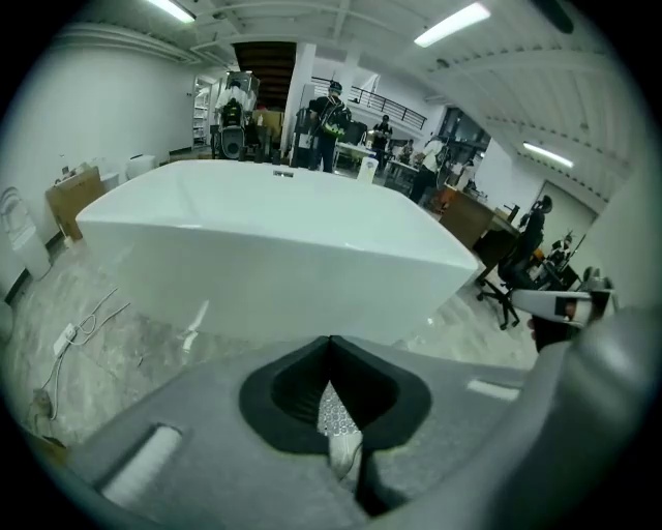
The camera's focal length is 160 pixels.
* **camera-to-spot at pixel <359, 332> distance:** 0.585 metres
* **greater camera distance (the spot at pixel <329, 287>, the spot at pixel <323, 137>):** the spot at pixel <323, 137>
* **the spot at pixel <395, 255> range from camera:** 0.342 metres
